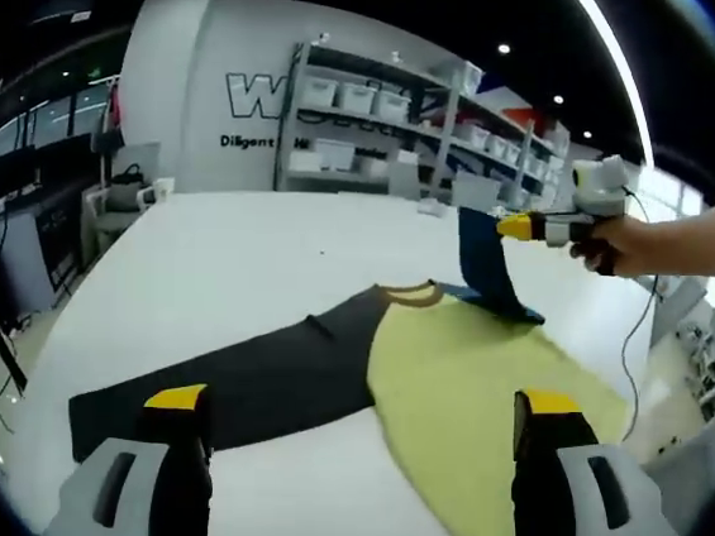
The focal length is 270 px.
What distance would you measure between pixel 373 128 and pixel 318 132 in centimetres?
63.2

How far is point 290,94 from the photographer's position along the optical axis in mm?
2068

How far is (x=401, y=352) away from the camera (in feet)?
1.012

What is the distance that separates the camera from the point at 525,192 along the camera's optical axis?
352.5cm

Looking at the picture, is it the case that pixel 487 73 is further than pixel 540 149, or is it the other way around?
pixel 540 149

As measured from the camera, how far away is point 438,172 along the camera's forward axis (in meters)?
2.505

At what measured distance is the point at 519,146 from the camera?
341.2 centimetres

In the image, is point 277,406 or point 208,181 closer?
point 277,406

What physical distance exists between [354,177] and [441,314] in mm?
2014

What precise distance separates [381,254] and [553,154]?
4.964m

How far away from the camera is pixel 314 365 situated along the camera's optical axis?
0.270m

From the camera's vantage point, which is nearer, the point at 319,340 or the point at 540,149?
the point at 319,340

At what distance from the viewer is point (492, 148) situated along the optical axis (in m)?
2.734

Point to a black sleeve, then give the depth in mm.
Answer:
(254, 383), 232 mm

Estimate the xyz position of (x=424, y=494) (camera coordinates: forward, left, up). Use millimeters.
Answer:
(153, -53, -182)

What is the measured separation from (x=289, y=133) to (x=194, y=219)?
151.7 cm

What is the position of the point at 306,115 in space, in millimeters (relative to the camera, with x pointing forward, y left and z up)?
(2333, 505, 1517)

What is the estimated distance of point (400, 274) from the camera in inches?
20.06

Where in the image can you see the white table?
(242, 244)

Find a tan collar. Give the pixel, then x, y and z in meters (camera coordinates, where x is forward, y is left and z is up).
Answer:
(409, 293), at (0.440, -0.086, -0.043)
